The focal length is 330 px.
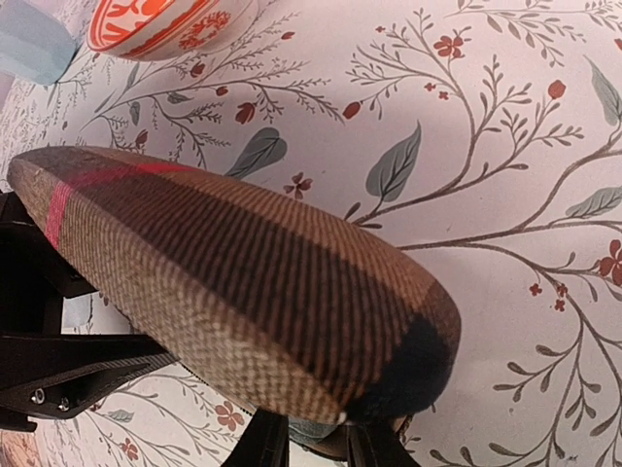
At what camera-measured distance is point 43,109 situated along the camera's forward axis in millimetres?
279

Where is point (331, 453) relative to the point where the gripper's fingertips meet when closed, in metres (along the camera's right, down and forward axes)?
(0.006, 0.032, 0.013)

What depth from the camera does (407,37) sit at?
12.3 centimetres

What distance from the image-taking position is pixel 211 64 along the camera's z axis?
0.544ft

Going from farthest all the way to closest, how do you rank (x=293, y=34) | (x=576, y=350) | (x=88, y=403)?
(x=293, y=34) > (x=88, y=403) > (x=576, y=350)

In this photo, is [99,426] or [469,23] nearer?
[469,23]

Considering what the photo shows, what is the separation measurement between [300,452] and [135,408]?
100mm

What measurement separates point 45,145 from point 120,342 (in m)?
0.28

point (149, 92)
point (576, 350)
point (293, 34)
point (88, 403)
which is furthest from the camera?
point (149, 92)

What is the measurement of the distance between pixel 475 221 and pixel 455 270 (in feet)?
0.06

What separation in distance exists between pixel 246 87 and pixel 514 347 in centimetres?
16.0

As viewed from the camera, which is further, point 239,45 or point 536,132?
point 239,45

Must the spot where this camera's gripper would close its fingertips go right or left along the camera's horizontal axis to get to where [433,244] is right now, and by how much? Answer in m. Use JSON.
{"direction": "right", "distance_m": 0.040}

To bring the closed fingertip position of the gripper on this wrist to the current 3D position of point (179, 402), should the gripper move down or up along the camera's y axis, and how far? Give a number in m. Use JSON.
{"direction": "down", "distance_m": 0.029}

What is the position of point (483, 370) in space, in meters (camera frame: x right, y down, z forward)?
(0.057, 0.046, 0.093)

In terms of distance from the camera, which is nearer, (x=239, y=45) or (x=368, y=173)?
(x=368, y=173)

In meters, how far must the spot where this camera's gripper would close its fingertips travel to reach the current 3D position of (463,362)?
0.05

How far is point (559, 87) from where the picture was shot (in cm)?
9.6

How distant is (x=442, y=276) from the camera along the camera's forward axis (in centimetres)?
10.4

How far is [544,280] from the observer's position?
0.296ft

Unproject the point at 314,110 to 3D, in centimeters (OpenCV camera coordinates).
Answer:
(0.1, -5.1, 13.4)

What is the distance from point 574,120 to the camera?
0.302 ft

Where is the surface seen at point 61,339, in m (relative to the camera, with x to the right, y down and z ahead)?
(-0.084, 0.036, 0.085)

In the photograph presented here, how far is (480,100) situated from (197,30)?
120 millimetres

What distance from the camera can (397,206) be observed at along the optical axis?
114 mm

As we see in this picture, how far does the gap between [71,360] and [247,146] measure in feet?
0.37

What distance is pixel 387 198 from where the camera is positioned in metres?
0.12
